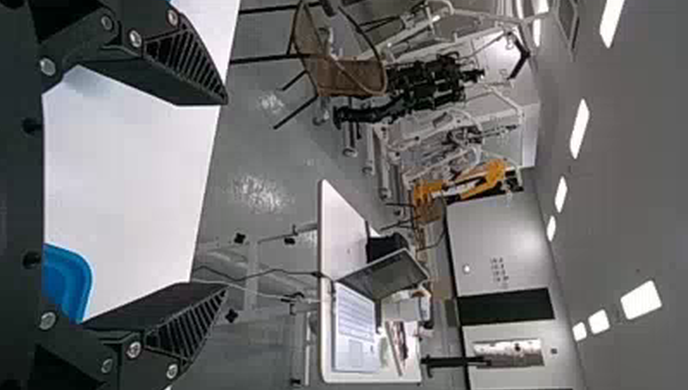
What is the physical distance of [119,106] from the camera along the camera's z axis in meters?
0.47

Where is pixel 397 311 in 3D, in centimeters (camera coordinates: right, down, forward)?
(20.9, 45.6, 145.9)

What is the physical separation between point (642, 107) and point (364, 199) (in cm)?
270.5

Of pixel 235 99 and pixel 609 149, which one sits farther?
pixel 609 149

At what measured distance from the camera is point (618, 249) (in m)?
4.27

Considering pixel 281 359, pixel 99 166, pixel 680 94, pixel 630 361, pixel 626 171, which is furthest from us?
pixel 630 361

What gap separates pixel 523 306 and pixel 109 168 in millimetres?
7684

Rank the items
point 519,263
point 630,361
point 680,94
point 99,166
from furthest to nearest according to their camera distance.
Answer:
1. point 519,263
2. point 630,361
3. point 680,94
4. point 99,166

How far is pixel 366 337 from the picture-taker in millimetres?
1255

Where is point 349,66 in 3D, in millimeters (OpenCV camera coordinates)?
(32, -782, 2269)

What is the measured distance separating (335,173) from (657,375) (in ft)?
13.40

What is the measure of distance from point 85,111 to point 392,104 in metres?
3.10

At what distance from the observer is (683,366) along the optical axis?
3.37 m

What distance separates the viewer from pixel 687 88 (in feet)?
8.77

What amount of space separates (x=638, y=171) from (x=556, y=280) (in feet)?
12.68

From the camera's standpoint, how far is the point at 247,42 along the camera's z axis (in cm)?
231.4

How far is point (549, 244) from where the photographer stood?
6933mm

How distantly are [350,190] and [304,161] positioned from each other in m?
0.92

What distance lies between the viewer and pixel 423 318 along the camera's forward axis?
1417 millimetres

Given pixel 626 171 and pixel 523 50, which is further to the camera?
pixel 626 171

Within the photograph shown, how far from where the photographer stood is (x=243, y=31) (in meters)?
2.29

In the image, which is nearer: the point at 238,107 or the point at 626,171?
the point at 238,107

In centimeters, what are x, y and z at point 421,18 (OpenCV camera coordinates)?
(73.3, -167.1, 348.6)
